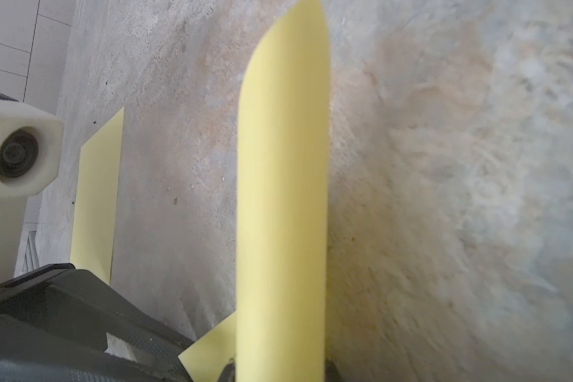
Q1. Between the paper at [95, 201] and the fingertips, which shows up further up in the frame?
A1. the paper at [95, 201]

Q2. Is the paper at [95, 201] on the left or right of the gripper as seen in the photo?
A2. left

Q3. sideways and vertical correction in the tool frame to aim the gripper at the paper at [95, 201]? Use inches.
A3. left 6.3 in, down 2.6 in

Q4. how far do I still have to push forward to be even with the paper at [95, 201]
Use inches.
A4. 7.8 in

